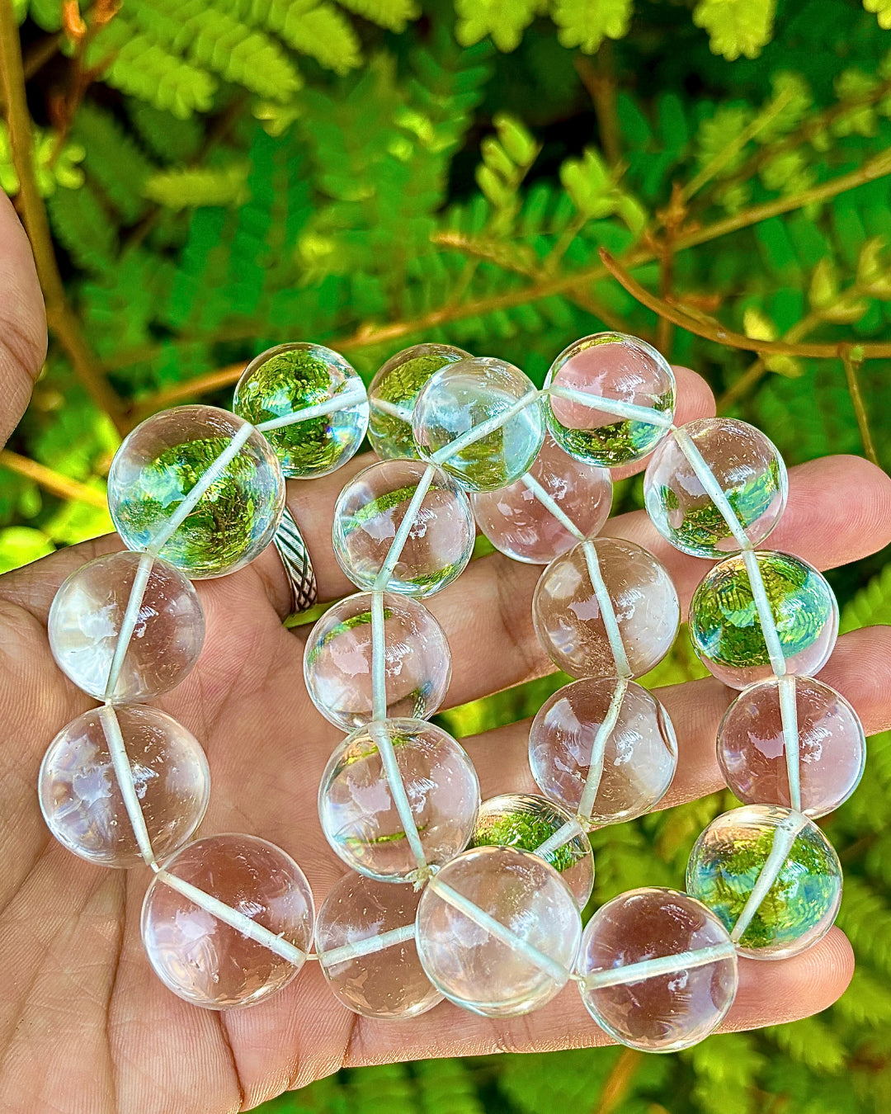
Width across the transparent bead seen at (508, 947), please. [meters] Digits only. 0.021
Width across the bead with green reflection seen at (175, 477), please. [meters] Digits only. 0.023
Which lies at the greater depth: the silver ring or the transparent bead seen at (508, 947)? silver ring
